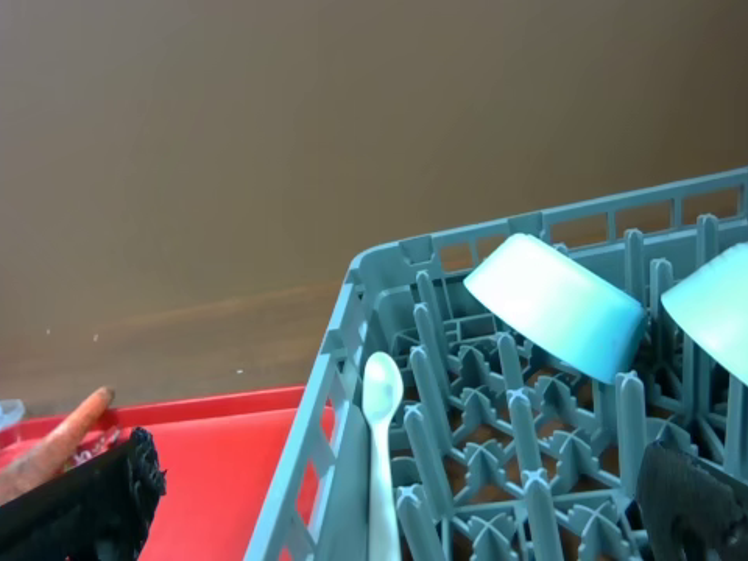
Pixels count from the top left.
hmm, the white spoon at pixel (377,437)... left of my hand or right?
Left for the white spoon at pixel (377,437).
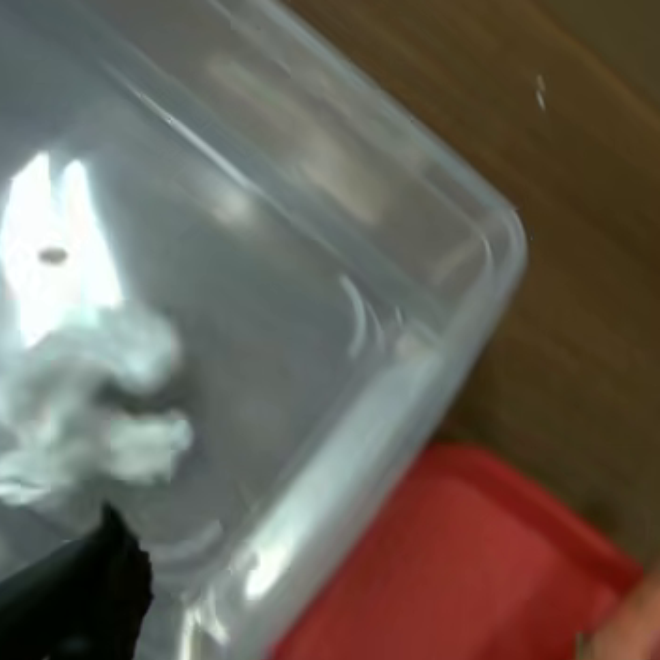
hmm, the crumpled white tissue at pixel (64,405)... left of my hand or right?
Left for the crumpled white tissue at pixel (64,405).
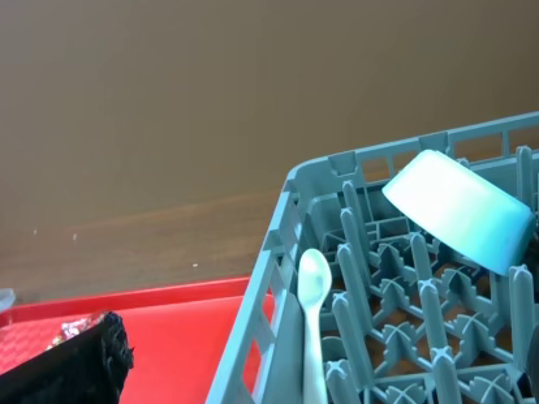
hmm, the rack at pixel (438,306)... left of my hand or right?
Right for the rack at pixel (438,306).
